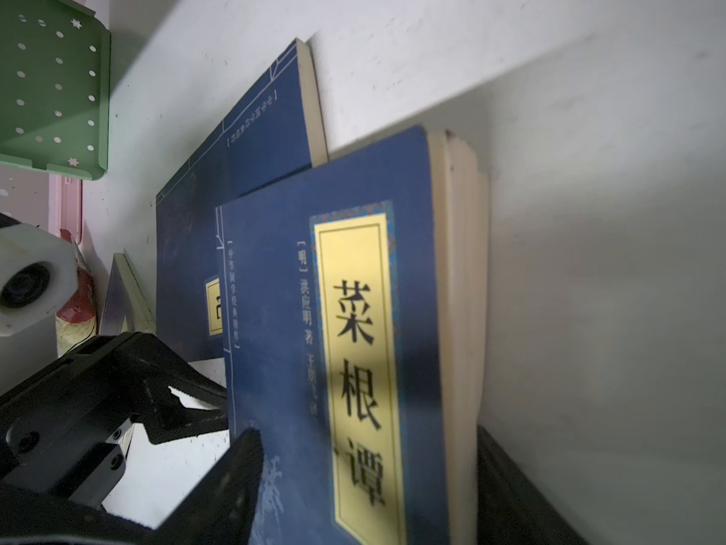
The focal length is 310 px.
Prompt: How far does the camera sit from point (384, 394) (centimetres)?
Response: 8

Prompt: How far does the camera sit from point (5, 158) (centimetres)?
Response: 33

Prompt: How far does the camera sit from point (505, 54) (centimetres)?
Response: 9

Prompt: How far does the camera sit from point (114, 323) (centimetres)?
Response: 34

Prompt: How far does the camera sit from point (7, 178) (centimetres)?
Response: 56

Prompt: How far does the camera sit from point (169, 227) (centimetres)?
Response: 23

